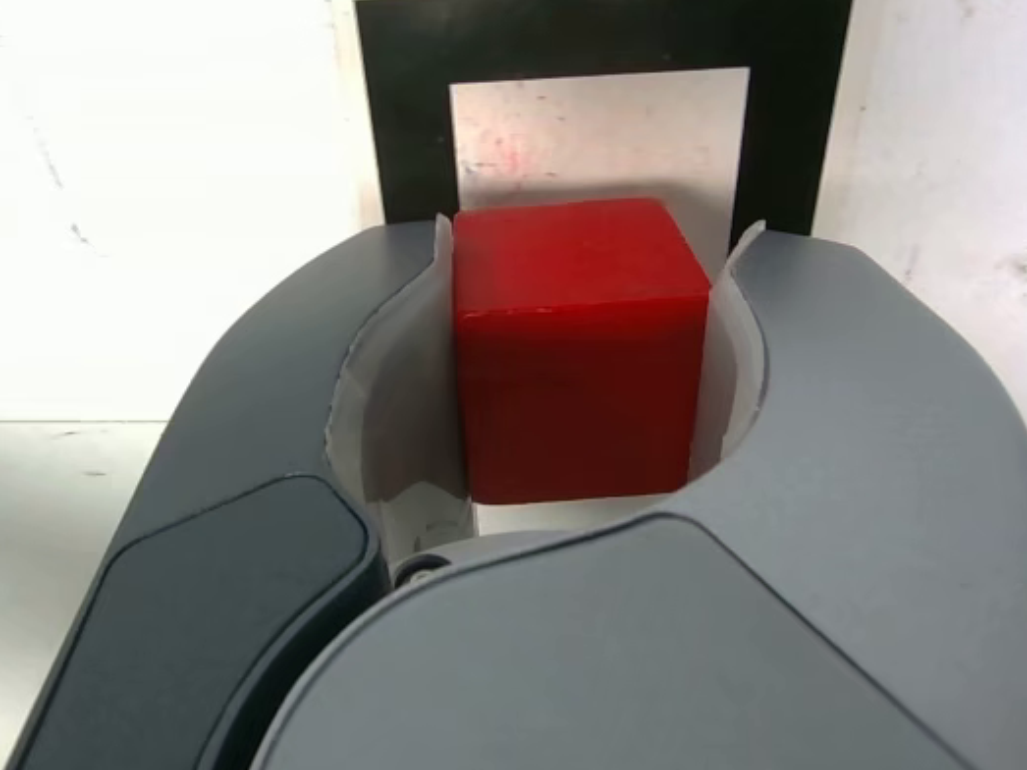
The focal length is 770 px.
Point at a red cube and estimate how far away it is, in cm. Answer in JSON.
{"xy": [564, 334], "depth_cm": 11.6}
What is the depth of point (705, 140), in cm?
16.4
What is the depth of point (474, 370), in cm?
11.9
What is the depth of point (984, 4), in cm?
14.5
